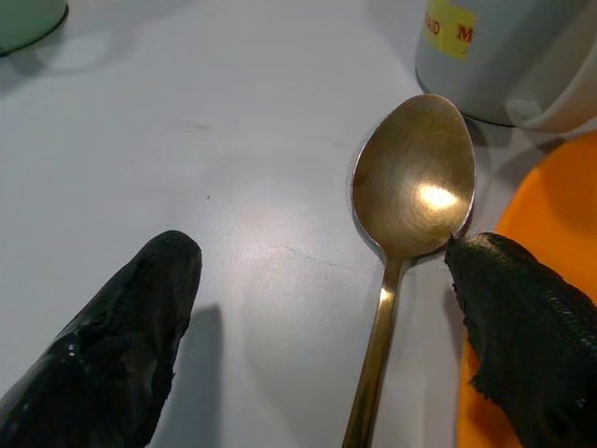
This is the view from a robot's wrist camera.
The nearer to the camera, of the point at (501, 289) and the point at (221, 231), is the point at (501, 289).
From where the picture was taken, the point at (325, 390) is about 0.104 metres away.
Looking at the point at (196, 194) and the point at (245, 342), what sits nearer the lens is the point at (245, 342).
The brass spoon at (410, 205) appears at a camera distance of 0.128 metres.
